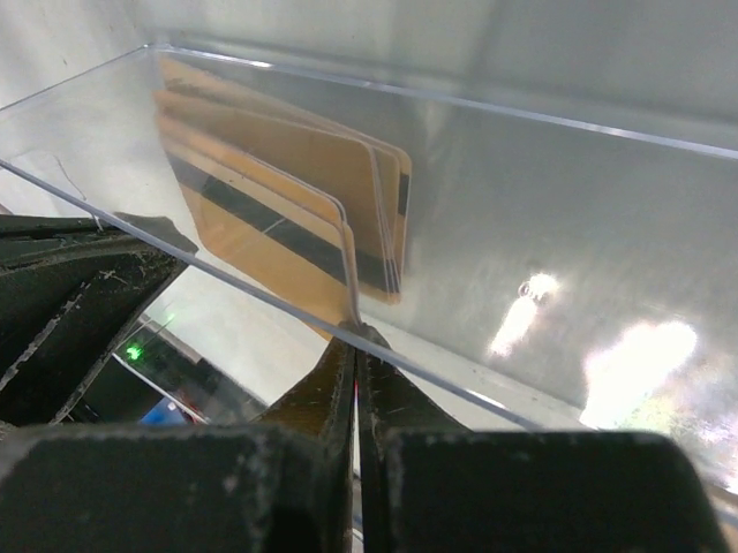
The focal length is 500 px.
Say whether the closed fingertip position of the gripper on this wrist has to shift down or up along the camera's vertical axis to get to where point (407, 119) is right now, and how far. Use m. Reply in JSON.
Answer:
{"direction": "up", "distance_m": 0.053}

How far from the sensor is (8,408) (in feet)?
0.486

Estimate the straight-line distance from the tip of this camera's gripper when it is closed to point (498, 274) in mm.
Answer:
47

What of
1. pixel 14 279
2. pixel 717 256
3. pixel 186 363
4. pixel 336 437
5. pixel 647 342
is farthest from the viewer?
pixel 186 363

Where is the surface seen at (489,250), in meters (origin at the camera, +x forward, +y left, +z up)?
(0.124, -0.030, 0.006)

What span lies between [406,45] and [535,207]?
43mm

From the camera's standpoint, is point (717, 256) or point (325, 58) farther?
point (325, 58)

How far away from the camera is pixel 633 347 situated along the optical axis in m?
0.116

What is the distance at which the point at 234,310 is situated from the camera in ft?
0.832

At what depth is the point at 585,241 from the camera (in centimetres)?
10.6

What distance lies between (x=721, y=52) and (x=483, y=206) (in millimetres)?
53

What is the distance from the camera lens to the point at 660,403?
4.83 inches

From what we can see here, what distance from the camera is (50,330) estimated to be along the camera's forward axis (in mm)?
151

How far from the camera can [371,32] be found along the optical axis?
0.104 metres

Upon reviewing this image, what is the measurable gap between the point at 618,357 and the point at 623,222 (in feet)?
0.129

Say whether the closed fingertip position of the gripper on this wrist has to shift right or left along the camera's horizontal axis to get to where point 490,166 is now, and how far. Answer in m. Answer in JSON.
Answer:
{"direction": "right", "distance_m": 0.030}

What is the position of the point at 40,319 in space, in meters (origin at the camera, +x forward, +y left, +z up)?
(0.150, 0.102, -0.013)

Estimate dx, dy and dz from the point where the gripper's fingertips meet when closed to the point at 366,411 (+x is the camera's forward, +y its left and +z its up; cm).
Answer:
(-6.5, -0.3, -0.5)

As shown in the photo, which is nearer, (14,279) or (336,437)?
(336,437)

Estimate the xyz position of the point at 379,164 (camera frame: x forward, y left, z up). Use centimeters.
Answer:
(12.6, -0.3, 2.8)

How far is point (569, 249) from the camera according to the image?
0.359ft

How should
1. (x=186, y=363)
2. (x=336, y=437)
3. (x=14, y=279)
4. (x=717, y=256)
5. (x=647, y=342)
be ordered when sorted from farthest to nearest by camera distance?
(x=186, y=363), (x=14, y=279), (x=647, y=342), (x=717, y=256), (x=336, y=437)

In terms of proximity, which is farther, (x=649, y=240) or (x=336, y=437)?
(x=649, y=240)

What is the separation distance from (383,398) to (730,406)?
0.081 m

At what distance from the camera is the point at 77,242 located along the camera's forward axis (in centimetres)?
15.1

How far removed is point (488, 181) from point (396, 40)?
0.116 feet
